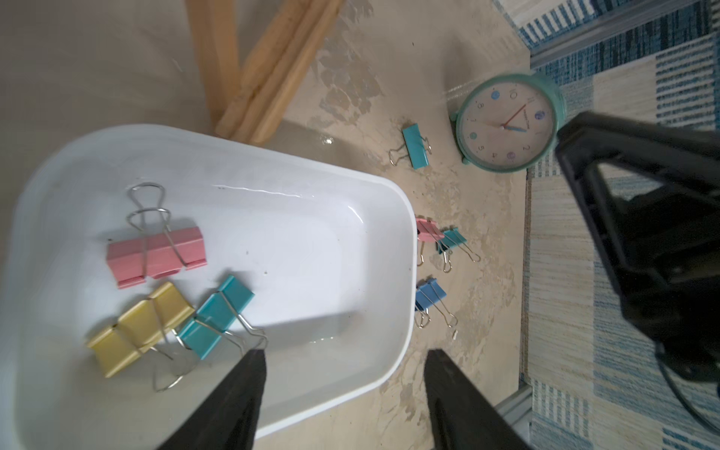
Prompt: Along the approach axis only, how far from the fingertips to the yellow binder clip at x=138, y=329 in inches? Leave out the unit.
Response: 1.8

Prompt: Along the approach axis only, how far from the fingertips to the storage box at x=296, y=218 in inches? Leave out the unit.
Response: 5.6

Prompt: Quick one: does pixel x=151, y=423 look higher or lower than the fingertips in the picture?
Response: lower

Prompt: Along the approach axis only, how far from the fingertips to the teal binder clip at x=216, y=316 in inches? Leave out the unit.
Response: 2.7

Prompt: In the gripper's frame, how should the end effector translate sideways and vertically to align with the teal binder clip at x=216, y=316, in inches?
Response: left 3.7, down 2.1

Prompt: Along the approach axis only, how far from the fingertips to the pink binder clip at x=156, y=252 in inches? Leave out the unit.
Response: 2.8

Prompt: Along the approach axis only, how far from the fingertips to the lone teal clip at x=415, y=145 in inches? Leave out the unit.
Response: 10.2

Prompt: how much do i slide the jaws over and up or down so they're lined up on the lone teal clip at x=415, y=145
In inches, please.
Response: right 3.4, up 0.9

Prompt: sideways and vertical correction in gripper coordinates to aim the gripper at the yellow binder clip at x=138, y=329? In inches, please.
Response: left 5.1, down 1.5

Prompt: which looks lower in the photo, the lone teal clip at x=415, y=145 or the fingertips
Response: the fingertips

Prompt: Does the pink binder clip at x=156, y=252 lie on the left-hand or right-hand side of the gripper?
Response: left

